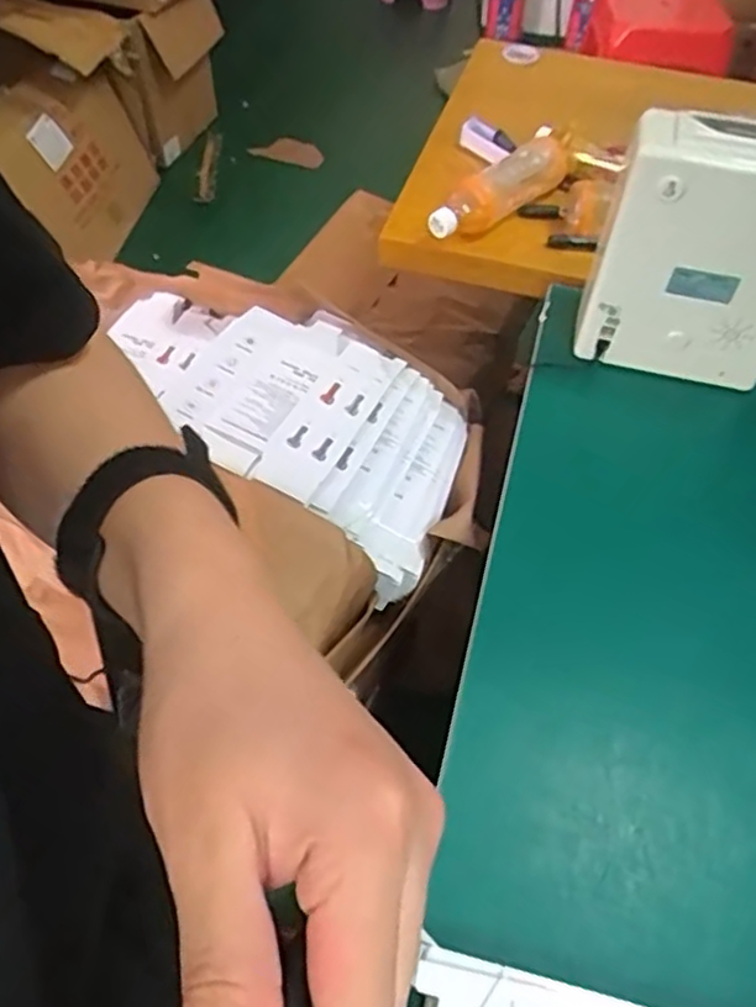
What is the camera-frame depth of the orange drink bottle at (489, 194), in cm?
95.4
